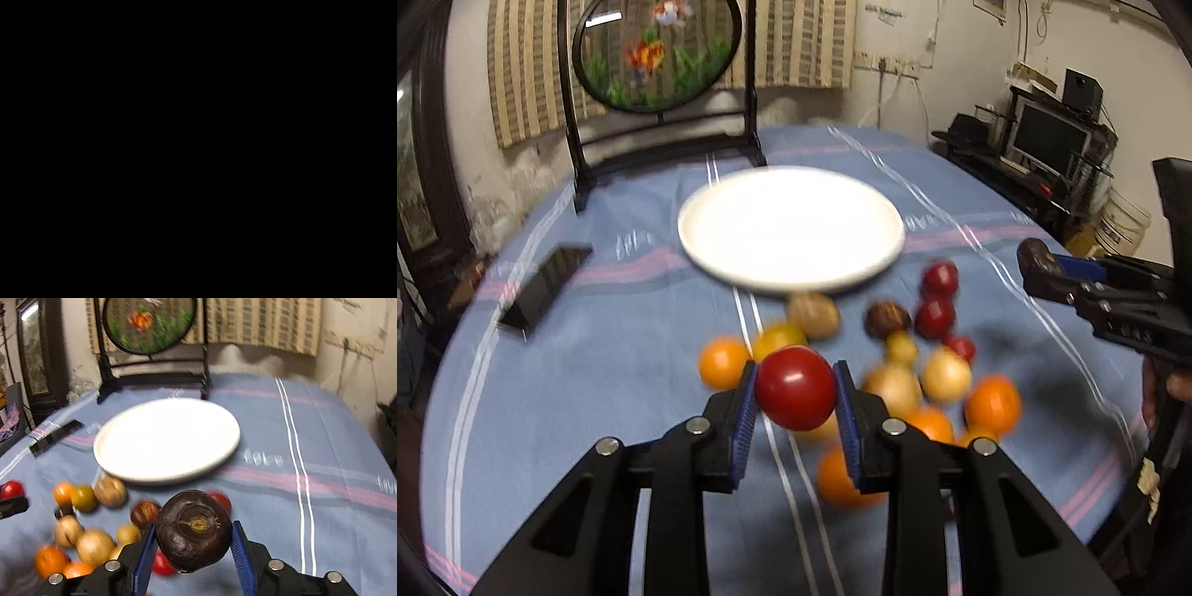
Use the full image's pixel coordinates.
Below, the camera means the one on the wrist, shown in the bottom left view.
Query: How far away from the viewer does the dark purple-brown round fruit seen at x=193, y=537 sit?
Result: 10 centimeters.
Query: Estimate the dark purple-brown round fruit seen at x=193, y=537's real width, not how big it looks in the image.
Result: 4 centimeters.
